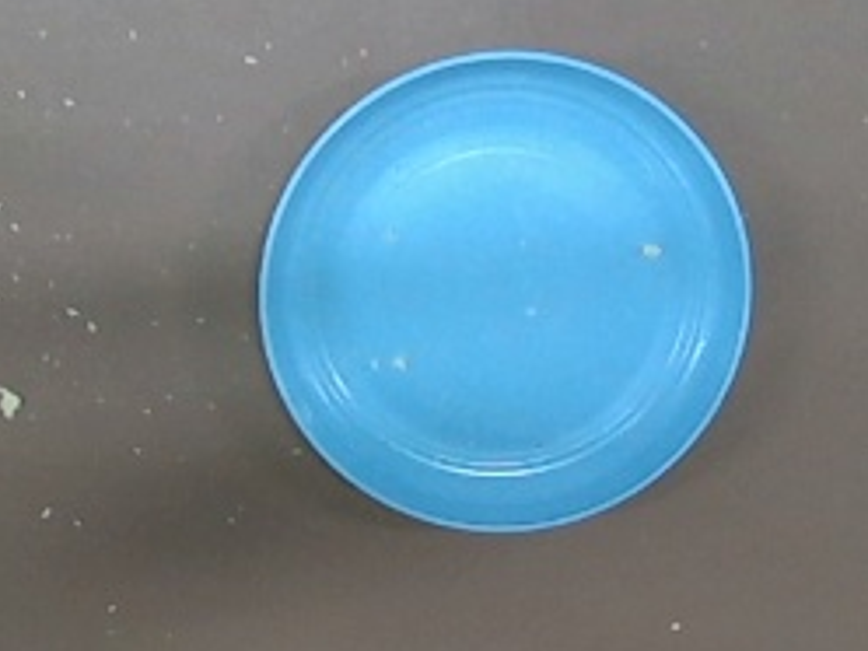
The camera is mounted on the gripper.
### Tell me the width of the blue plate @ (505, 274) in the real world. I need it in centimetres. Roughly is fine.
The blue plate @ (505, 274): about 20 cm.

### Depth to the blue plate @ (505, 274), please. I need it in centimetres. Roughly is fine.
Roughly 56 cm from the viewpoint.

